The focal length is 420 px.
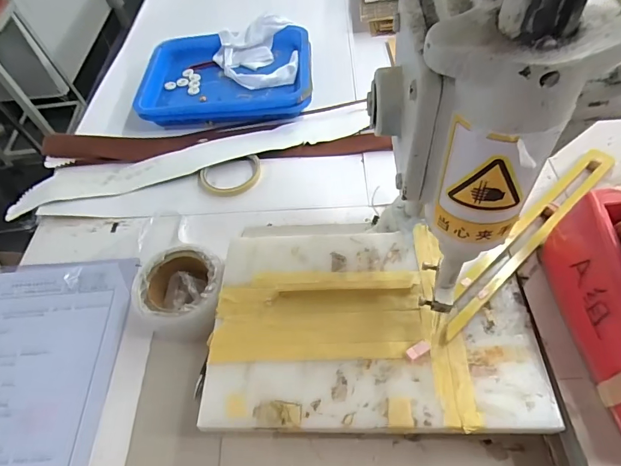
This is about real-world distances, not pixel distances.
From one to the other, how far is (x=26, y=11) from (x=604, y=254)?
1814 millimetres

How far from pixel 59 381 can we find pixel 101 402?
0.057 m

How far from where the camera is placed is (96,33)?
1919 mm

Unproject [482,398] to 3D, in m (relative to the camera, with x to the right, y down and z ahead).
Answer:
(0.144, 0.138, 0.349)

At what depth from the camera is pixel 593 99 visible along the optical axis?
24.5cm

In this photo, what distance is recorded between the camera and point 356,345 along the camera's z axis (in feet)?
1.266

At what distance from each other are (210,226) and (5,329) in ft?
0.862

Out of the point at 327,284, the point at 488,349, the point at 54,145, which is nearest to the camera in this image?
the point at 488,349

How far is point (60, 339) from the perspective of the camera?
47.9cm

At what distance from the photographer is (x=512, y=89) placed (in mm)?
180

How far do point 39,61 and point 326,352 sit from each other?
1.734 m

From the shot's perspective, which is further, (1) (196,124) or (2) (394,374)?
(1) (196,124)

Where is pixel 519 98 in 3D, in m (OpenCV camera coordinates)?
(0.091, -0.059, 0.182)

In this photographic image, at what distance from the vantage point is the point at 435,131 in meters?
0.227

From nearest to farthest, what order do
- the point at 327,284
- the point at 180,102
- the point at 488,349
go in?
the point at 488,349 < the point at 327,284 < the point at 180,102

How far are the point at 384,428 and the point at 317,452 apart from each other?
0.083 m

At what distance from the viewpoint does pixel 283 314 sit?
1.347 ft

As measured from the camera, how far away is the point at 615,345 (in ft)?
1.057

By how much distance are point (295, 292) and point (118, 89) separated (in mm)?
538

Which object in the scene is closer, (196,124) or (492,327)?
(492,327)

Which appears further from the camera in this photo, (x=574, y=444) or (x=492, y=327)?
(x=492, y=327)

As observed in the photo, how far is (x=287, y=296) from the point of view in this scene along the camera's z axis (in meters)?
0.419

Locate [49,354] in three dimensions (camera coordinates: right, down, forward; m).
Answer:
(-0.293, 0.137, 0.470)
